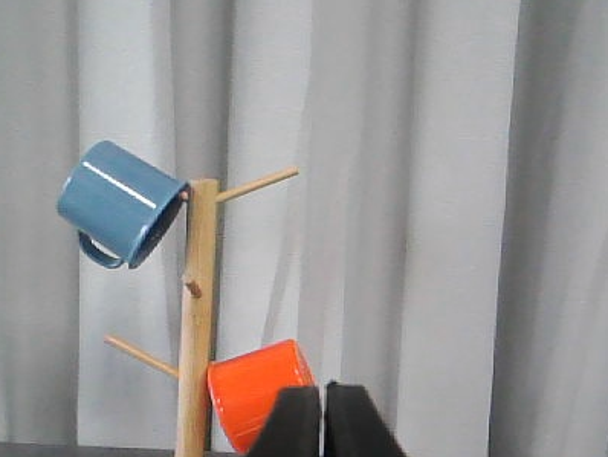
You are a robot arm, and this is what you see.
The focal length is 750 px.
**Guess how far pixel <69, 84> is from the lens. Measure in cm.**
Approximately 70.4 centimeters.

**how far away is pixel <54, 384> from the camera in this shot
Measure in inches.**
29.1 inches from the camera.

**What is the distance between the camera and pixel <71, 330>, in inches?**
It's 28.9 inches away.

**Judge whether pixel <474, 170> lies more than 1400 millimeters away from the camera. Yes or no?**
No

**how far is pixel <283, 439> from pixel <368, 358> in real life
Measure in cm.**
Straight line: 65.3 centimeters.

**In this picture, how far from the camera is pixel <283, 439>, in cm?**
Estimated at 9.3 centimeters.

